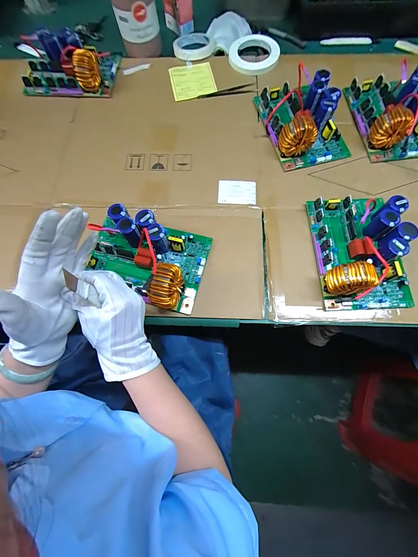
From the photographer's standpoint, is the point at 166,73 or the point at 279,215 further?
the point at 166,73

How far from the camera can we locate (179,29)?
0.588 metres

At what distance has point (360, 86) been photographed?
0.510 metres

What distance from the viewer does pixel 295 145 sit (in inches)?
17.82

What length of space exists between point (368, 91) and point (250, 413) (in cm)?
105.5

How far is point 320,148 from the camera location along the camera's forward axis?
49.0 centimetres

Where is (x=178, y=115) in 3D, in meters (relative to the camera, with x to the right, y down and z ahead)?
(-0.066, -0.351, 0.539)

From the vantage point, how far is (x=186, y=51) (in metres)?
0.546

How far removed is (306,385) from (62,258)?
3.331 ft

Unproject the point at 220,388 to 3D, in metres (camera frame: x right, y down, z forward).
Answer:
(0.022, 0.206, 0.465)

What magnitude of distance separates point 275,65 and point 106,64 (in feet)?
1.199

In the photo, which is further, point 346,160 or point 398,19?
point 398,19

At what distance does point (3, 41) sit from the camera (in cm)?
57.8

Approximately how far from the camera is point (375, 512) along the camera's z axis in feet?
2.704

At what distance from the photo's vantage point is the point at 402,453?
69.6 centimetres

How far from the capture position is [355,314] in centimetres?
39.0

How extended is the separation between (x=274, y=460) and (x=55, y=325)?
3.290 feet

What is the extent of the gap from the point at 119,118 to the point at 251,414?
1.057m

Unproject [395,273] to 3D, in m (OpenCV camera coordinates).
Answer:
(0.287, -0.007, 0.383)

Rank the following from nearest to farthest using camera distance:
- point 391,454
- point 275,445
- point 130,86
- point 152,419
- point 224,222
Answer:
point 152,419 < point 224,222 < point 130,86 < point 391,454 < point 275,445

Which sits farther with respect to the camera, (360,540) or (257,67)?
(360,540)

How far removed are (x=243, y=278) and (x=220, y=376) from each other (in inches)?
8.05

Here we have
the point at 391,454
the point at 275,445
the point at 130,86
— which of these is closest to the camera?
the point at 130,86
